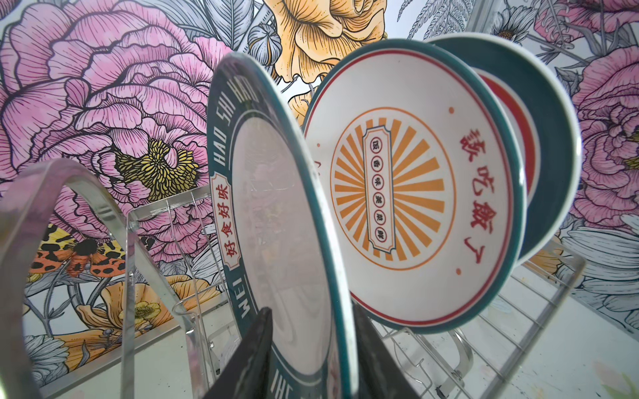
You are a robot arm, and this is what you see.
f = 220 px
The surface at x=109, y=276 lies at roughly 36.7 centimetres from the camera.
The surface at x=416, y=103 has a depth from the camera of 14.6 centimetres.
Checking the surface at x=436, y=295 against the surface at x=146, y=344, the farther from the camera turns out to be the surface at x=146, y=344.
